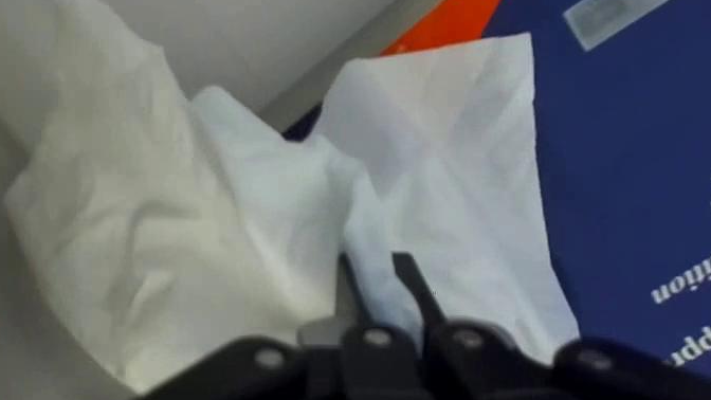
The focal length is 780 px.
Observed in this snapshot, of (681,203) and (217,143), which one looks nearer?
(217,143)

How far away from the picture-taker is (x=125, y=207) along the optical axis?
16.8cm

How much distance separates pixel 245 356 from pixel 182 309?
0.179 feet

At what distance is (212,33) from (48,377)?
0.17 m

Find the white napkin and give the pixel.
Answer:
(449, 122)

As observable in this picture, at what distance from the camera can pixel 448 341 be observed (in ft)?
0.43

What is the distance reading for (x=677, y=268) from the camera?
0.825 feet

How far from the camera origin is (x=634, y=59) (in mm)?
226

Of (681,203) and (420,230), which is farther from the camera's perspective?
(681,203)

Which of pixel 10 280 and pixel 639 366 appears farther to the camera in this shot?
pixel 10 280

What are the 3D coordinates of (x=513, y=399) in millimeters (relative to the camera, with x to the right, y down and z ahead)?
(21, 27, 107)

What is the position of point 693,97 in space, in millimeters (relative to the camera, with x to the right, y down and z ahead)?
(91, -28, 231)

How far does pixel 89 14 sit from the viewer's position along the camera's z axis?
0.533 ft

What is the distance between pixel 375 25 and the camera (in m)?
0.25

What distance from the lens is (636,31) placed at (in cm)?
22.3

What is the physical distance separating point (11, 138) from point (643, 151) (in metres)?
0.21

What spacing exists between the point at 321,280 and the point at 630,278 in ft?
0.42

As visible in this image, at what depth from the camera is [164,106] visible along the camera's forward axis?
0.16m
